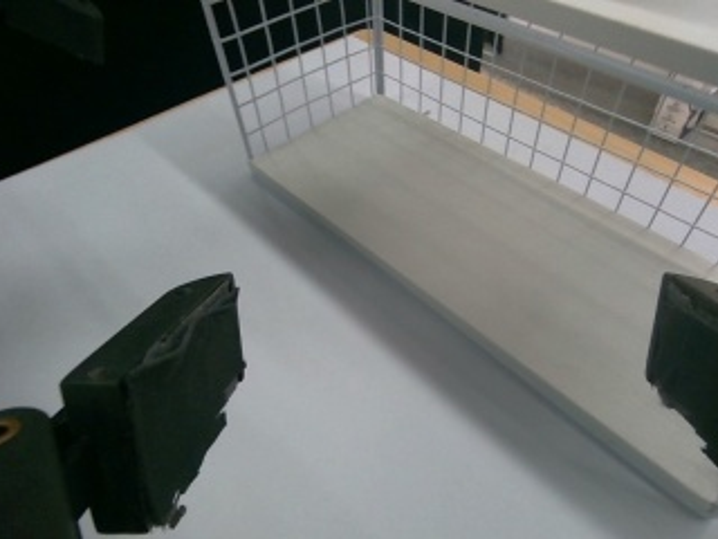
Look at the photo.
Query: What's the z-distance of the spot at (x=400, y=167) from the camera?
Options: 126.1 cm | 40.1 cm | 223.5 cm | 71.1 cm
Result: 40.1 cm
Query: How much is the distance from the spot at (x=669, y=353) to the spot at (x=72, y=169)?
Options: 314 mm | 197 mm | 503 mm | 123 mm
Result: 503 mm
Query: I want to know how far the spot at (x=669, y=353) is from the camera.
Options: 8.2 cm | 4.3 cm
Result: 8.2 cm
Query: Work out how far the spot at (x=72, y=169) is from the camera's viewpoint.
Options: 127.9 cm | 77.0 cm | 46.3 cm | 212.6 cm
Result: 46.3 cm
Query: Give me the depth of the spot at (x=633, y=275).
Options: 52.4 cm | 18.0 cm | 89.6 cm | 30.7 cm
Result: 30.7 cm
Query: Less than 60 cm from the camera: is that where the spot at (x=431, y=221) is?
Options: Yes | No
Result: Yes
